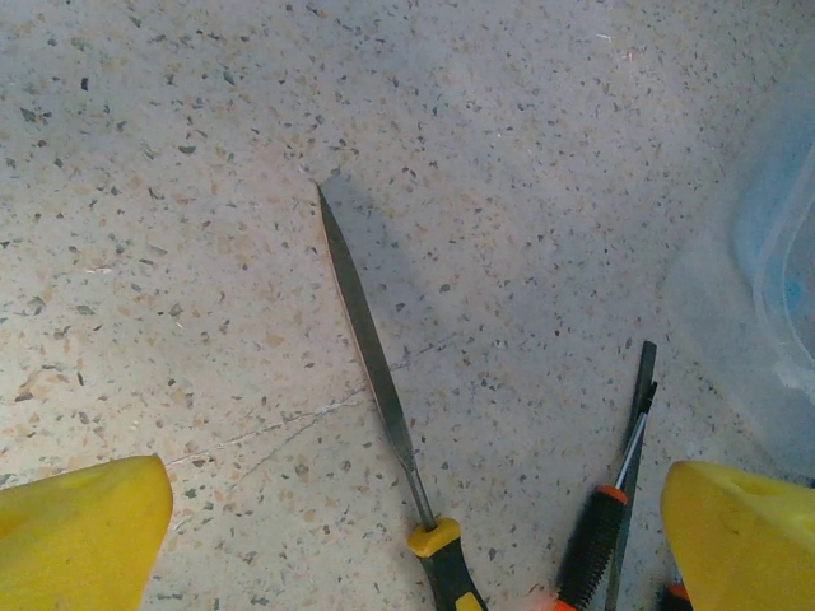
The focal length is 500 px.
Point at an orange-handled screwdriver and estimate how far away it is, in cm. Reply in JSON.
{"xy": [592, 544], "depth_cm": 18.6}
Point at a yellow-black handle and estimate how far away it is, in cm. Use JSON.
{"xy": [437, 546], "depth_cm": 15.4}
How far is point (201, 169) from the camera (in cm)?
14.1
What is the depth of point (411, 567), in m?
0.162
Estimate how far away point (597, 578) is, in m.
0.184
